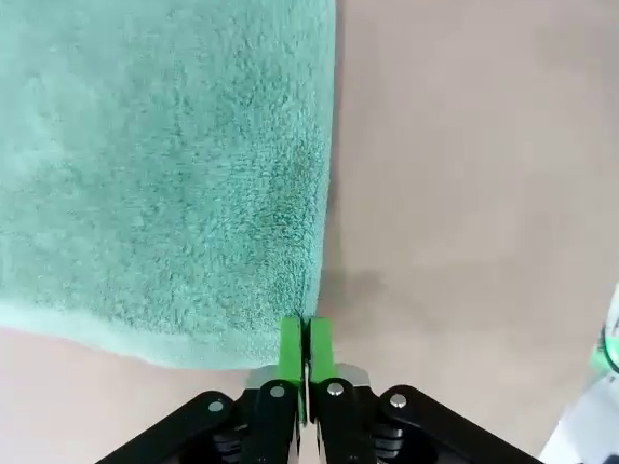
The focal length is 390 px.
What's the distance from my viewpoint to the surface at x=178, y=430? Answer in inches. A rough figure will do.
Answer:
It's roughly 3 inches from the lens.
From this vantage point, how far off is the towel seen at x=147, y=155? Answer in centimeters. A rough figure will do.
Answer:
About 15 centimeters.
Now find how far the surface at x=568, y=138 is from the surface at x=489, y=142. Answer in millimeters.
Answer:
Just about 39 millimeters.
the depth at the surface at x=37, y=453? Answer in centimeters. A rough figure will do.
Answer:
Approximately 24 centimeters.
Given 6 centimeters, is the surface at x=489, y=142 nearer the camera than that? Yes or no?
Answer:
No
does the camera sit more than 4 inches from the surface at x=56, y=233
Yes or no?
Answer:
Yes
